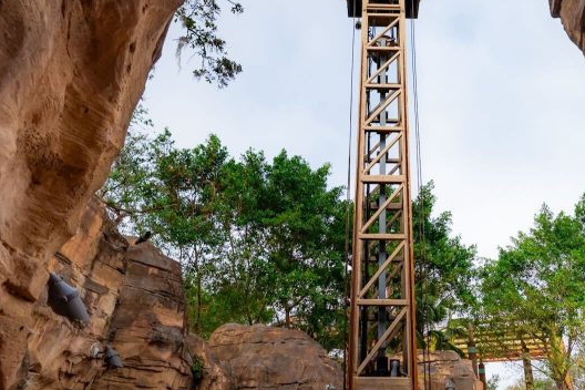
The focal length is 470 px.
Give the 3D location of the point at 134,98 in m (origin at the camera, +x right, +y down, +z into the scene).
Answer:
(-1.13, -0.70, 3.91)

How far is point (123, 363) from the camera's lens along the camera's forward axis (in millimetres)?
9016

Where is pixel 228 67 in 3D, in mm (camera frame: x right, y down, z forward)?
(-913, -1995, 8030)

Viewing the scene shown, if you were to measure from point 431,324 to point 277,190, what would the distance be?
692cm

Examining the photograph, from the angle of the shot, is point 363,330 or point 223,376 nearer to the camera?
point 363,330

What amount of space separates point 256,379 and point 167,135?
8.89 meters

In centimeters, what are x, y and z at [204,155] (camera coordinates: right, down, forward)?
(-271, -122, 1664)

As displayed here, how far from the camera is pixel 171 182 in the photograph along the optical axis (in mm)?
16528

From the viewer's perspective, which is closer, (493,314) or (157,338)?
(157,338)

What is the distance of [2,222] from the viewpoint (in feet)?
9.56

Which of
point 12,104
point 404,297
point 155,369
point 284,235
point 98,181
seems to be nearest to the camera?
point 12,104

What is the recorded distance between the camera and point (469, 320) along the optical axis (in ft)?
53.5

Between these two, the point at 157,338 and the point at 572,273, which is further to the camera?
the point at 572,273

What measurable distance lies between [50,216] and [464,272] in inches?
593

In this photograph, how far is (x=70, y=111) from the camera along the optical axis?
331cm

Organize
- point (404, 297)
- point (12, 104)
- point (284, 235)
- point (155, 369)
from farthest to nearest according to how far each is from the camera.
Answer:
point (284, 235)
point (155, 369)
point (404, 297)
point (12, 104)

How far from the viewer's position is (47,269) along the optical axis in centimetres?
340

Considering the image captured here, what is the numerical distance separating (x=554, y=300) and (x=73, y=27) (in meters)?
17.7

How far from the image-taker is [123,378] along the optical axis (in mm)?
8987

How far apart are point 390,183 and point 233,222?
28.8 ft

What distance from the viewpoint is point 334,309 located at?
14.5 meters

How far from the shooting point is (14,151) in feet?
8.81

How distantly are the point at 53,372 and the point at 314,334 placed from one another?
8.53m
